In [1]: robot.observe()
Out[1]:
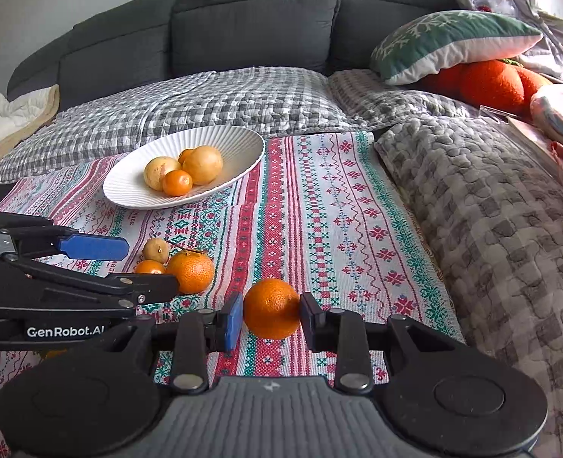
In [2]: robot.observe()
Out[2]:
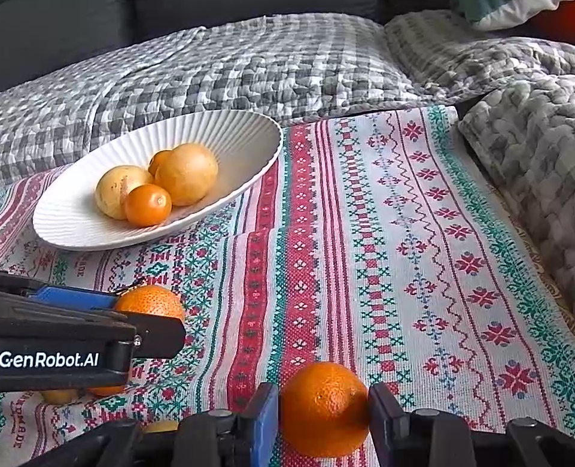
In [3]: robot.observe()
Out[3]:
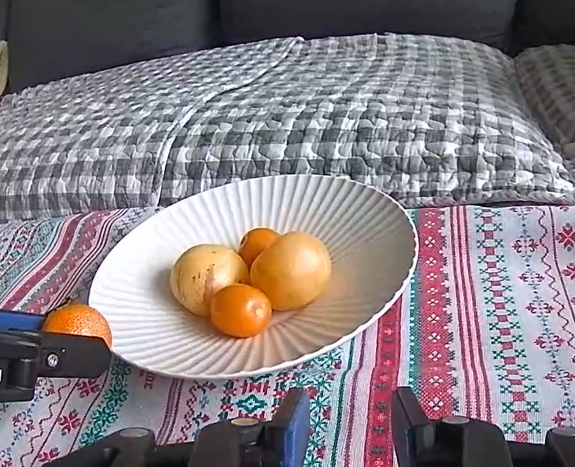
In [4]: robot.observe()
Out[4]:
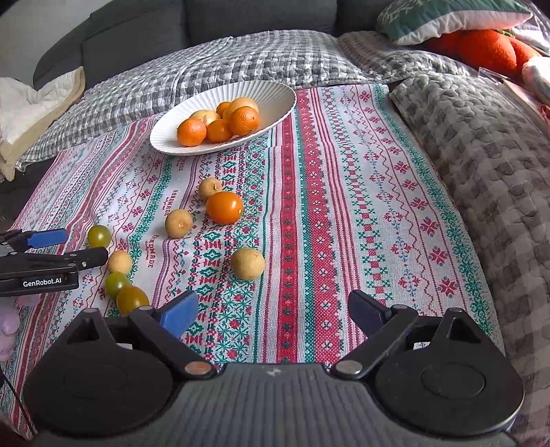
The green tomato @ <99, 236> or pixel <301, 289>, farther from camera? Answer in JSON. {"answer": "green tomato @ <99, 236>"}
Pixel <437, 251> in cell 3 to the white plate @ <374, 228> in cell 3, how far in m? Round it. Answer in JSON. {"answer_m": 0.05}
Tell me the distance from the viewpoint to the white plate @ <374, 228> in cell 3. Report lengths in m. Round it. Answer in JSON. {"answer_m": 0.33}
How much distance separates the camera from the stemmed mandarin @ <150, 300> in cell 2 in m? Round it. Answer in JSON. {"answer_m": 0.19}
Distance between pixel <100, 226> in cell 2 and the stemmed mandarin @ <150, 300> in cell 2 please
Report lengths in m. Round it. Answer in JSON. {"answer_m": 0.16}
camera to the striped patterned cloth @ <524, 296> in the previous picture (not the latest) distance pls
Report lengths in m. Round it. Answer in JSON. {"answer_m": 0.29}
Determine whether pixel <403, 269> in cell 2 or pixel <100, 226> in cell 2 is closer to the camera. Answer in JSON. {"answer": "pixel <403, 269> in cell 2"}
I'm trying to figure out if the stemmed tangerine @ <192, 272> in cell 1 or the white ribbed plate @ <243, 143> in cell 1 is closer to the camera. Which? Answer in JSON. {"answer": "stemmed tangerine"}
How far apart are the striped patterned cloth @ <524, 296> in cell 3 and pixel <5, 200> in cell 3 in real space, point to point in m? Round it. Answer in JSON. {"answer_m": 0.54}
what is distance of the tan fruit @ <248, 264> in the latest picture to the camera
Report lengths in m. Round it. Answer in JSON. {"answer_m": 0.19}
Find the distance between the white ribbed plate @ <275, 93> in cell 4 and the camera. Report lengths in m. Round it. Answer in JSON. {"answer_m": 0.34}
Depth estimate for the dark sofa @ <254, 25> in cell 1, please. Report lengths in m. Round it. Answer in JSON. {"answer_m": 0.72}
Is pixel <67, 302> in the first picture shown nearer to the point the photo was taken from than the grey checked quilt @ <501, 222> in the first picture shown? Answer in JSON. {"answer": true}
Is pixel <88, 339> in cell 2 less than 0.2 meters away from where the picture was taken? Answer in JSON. {"answer": true}
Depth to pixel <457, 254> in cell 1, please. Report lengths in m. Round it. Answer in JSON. {"answer_m": 0.21}
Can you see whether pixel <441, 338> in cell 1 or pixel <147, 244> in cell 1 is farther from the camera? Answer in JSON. {"answer": "pixel <147, 244> in cell 1"}
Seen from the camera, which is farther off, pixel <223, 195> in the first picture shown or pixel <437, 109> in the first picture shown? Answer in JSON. {"answer": "pixel <437, 109> in the first picture shown"}
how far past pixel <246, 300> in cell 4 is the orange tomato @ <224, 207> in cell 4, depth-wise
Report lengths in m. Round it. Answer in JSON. {"answer_m": 0.04}
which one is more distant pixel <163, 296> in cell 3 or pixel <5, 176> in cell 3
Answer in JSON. {"answer": "pixel <5, 176> in cell 3"}
